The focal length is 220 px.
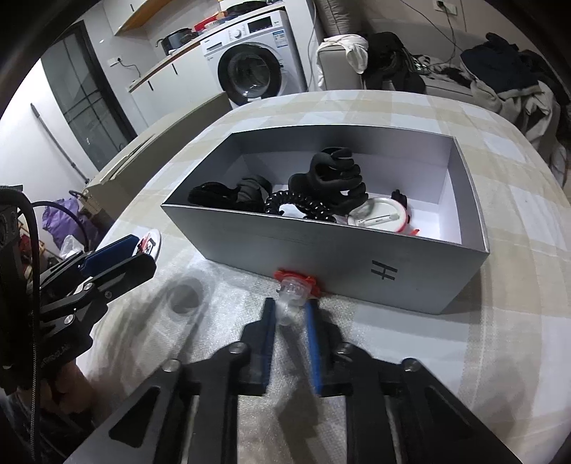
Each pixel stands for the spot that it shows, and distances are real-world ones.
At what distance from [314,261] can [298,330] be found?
4.6cm

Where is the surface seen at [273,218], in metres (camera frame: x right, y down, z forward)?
(-0.008, -0.012, 0.093)

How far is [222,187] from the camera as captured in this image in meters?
0.13

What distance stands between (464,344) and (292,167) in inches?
7.44

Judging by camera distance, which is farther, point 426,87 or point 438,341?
point 426,87

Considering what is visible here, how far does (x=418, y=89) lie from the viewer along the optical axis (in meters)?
0.67

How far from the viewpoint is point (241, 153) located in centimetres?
19.1

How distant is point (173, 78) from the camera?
1209 mm

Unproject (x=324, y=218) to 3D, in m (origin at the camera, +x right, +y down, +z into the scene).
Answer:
(0.021, -0.019, 0.141)

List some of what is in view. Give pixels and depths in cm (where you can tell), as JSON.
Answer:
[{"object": "coiled tie", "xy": [303, 207]}, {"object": "grey box", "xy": [321, 250], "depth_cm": 9.8}]

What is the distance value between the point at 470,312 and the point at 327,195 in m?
0.12

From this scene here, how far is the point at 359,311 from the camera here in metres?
0.12

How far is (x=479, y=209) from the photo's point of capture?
69mm

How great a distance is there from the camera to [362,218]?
0.14 m

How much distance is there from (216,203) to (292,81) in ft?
4.29

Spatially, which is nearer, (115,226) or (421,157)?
(421,157)

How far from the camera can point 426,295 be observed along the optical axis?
93mm

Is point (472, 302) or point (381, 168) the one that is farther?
point (381, 168)
